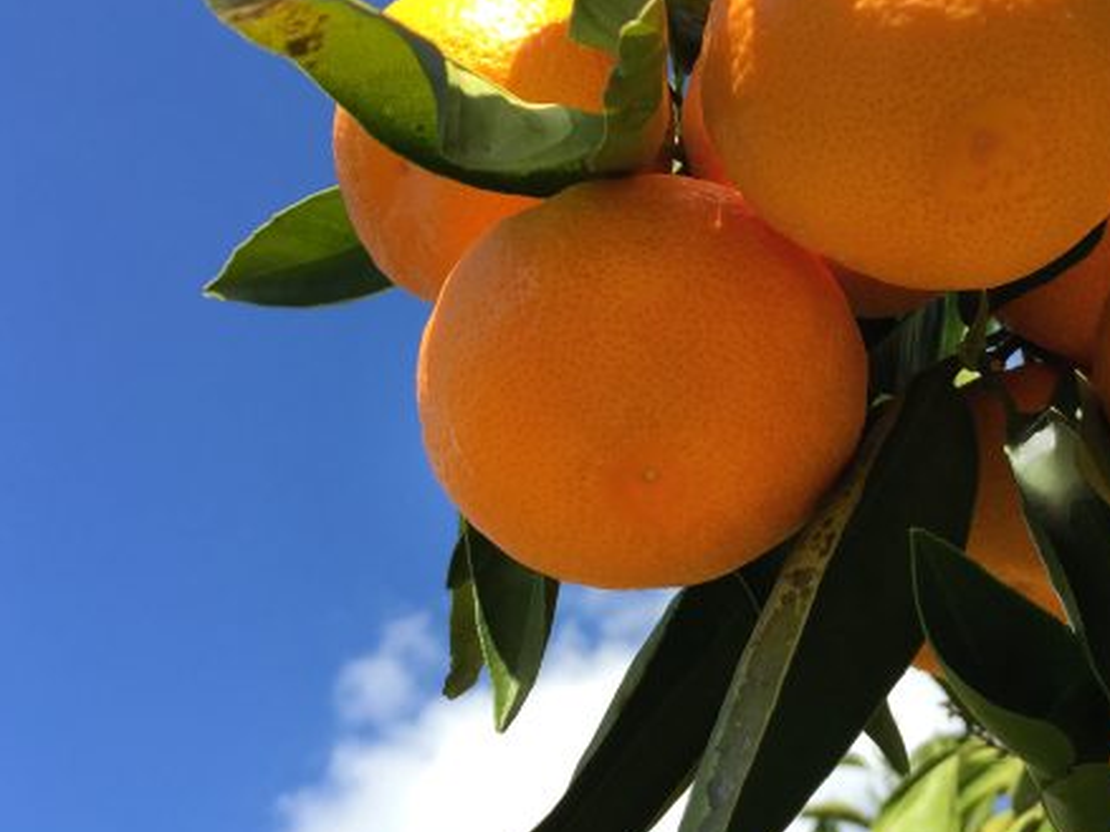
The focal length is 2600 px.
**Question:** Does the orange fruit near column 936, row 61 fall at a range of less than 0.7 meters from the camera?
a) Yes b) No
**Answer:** a

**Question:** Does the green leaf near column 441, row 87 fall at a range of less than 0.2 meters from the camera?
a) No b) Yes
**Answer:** a

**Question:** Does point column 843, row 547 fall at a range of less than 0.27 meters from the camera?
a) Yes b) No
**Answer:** b

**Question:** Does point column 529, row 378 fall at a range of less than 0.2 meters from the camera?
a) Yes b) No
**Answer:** b

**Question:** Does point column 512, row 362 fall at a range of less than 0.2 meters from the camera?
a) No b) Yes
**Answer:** a

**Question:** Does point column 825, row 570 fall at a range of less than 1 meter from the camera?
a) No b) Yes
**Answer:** b

